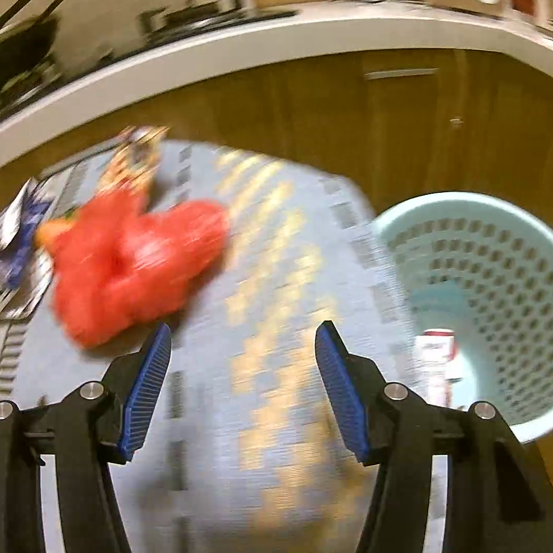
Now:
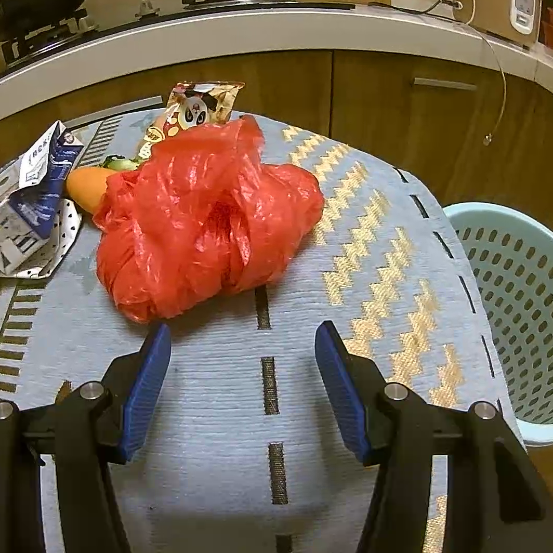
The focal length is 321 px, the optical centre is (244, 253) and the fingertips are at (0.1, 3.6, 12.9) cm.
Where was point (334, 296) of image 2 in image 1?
[232, 318]
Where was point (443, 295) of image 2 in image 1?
[345, 307]
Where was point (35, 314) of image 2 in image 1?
[22, 345]
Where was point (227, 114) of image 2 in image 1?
[160, 155]
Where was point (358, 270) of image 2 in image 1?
[257, 292]
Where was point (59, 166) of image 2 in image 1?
[29, 223]
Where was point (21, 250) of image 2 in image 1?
[1, 296]
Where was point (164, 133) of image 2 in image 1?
[114, 179]
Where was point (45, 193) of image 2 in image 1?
[18, 249]
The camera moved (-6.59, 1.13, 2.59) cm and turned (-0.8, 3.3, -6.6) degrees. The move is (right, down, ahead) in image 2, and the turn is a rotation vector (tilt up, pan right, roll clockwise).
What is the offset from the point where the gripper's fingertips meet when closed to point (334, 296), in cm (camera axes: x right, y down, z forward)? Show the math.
Same point in image 1: (232, 318)
Lens distortion: small
Corrected for the turn = (232, 318) rotated by (0.8, -3.3, 6.6) degrees = (206, 311)
Disparity in x = 206 - 334 = -128 px
Pixels from centre = 206 - 244 = -38 px
Depth = (focal length * move right - pixels from centre * move ahead) / disparity = (321 * (-6.59) - (-38) * 2.59) / (-128) = (-2115.39 - (-98.42)) / (-128) = -2016.97 / (-128) = 15.8 cm
Right of the camera ~ 4.6 cm
Down from the camera ~ 2.2 cm
Offset = (right, down, depth) - fingertips = (4.6, 2.2, 15.8) - (0.1, 3.6, 12.9) = (4.5, -1.4, 2.9) cm
Would closing now pinch that exact spot? no
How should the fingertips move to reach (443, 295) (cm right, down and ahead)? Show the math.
Same point in image 1: (345, 307)
Lens distortion: too large to triangulate
Depth by eye ~ 15.1 cm
Right of the camera ~ 10.9 cm
Down from the camera ~ 2.3 cm
Offset = (right, down, depth) - fingertips = (10.9, 2.3, 15.1) - (0.1, 3.6, 12.9) = (10.8, -1.3, 2.2) cm
Would closing now pinch that exact spot? no
